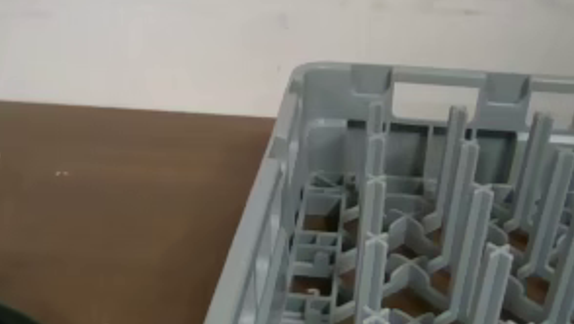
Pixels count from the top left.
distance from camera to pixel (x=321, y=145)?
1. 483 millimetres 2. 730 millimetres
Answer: 1
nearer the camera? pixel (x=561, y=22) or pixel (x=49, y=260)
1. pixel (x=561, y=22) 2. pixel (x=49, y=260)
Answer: 2
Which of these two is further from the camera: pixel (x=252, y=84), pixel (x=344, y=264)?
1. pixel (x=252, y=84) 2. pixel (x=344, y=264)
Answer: 1
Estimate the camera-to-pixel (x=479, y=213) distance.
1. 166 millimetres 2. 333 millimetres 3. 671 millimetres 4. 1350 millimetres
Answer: 2
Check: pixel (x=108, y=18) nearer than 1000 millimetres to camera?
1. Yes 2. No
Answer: 1
